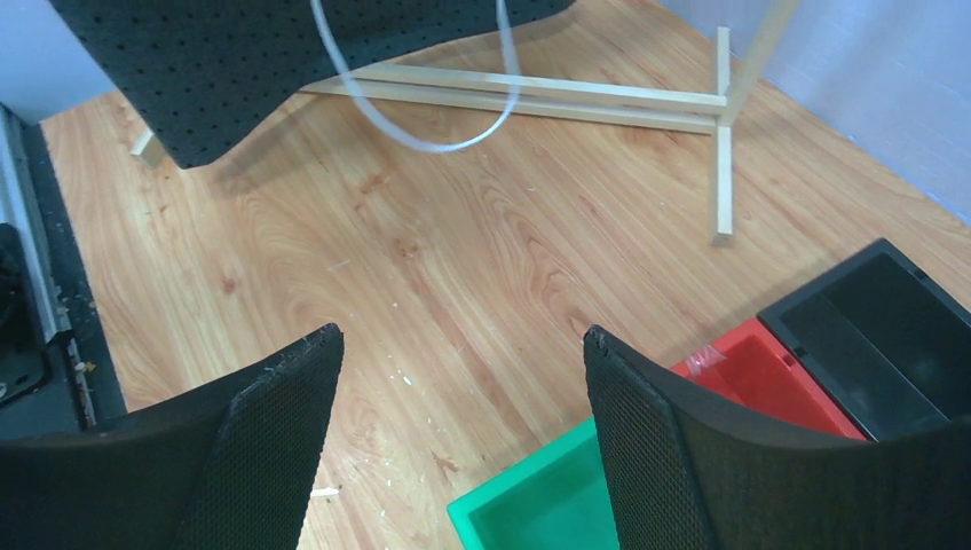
<question>So is the black bin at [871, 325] left of the fingers, or right of them?
[A] left [B] right</question>
<answer>B</answer>
<question>how far do I still have to push forward to be even with the black bin
[A] 371 millimetres [B] 226 millimetres [C] 84 millimetres [D] 137 millimetres</question>
<answer>D</answer>
